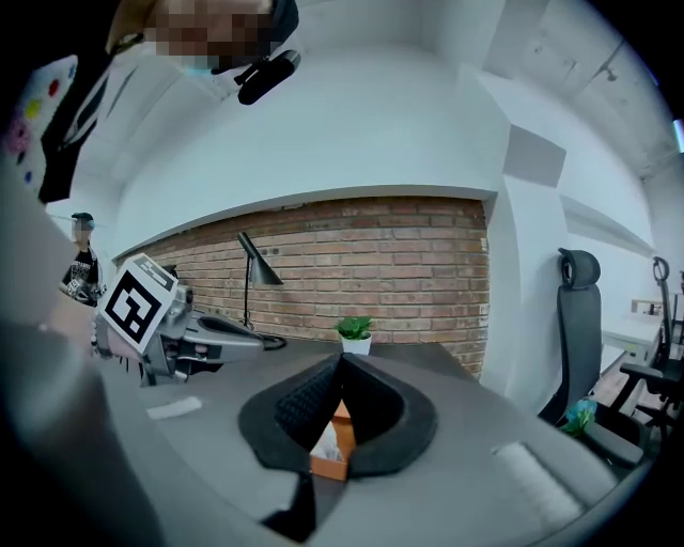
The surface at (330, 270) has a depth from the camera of 0.76 m.
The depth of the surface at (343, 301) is 0.74 m.
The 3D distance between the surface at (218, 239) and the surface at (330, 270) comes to 0.81 m.
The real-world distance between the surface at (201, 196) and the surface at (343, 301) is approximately 1.12 m.
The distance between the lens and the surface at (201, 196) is 0.80 m.
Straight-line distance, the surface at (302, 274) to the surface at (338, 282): 0.18 m.
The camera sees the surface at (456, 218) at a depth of 0.66 m.
